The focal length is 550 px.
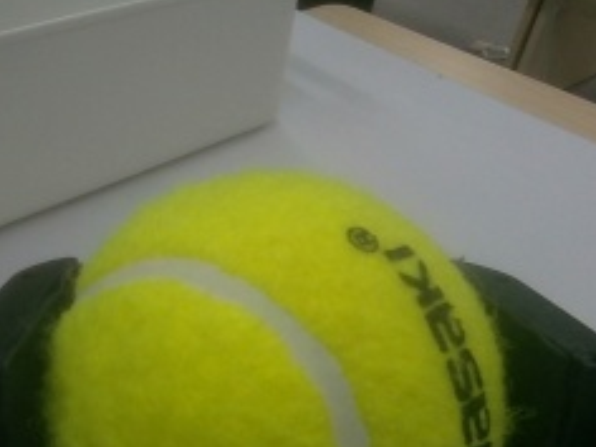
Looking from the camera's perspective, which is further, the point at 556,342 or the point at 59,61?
the point at 59,61

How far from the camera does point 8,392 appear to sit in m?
0.06

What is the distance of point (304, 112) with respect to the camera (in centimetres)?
37.1

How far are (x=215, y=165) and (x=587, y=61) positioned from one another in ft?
6.51

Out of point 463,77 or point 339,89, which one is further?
point 463,77

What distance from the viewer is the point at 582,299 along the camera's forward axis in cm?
26.8

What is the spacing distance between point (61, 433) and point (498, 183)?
30.4 centimetres

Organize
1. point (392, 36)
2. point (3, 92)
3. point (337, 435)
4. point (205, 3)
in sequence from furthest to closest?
point (392, 36) → point (205, 3) → point (3, 92) → point (337, 435)

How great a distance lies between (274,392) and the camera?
0.06 m

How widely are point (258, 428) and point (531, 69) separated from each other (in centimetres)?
186.4

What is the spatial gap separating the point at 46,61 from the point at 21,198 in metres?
0.07

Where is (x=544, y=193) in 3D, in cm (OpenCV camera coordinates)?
(13.3, -1.6, 32.9)

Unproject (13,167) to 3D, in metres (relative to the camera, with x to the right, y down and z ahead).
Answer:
(-0.131, -0.026, 0.238)

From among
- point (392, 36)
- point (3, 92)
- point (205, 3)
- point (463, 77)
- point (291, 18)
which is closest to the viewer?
point (3, 92)

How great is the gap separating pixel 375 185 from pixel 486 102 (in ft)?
0.46

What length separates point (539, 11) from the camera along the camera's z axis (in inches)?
63.96

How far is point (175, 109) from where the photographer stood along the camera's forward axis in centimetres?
28.6

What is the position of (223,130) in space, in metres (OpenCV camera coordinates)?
(-0.044, -0.054, 0.320)

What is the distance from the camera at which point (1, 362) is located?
0.06 metres

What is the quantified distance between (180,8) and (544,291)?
0.694 feet

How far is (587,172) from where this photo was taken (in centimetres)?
34.8

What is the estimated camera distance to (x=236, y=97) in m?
0.31
